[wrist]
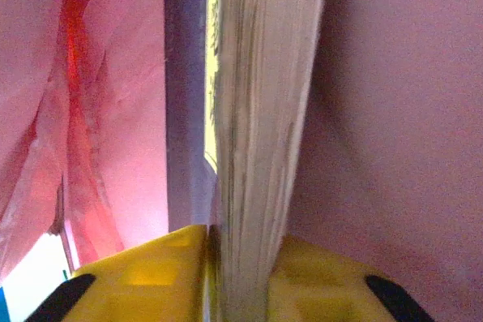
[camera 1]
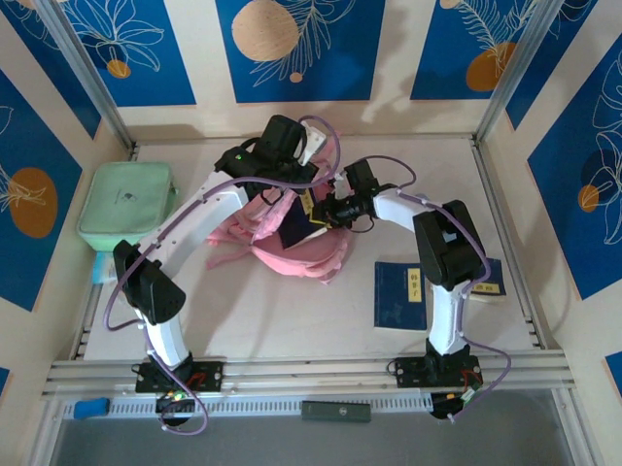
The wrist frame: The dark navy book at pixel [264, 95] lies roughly 52 mm from the fingertips.
